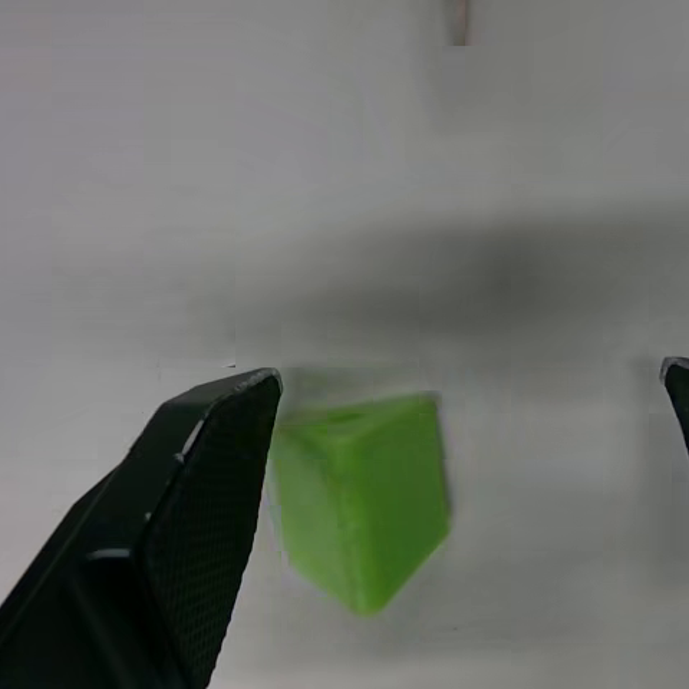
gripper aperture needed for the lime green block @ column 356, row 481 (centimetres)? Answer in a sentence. The real width of the lime green block @ column 356, row 481 is roughly 3.3 cm.
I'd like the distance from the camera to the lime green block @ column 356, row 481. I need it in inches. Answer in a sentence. The lime green block @ column 356, row 481 sits 3.6 in from the camera.
